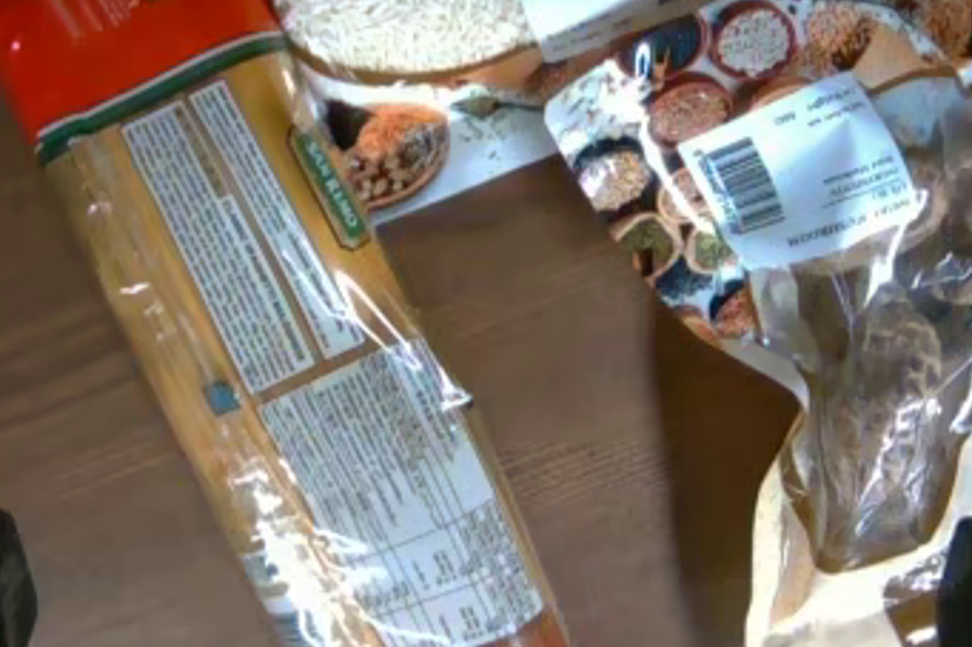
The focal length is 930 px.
1. Hey, is the hand aimed at the packet at pixel (320, 414) to within about 4 cm?
[A] No
[B] Yes
A
2. would 20 cm of forward travel leave the gripper short of the packet at pixel (320, 414)
[A] Yes
[B] No
B
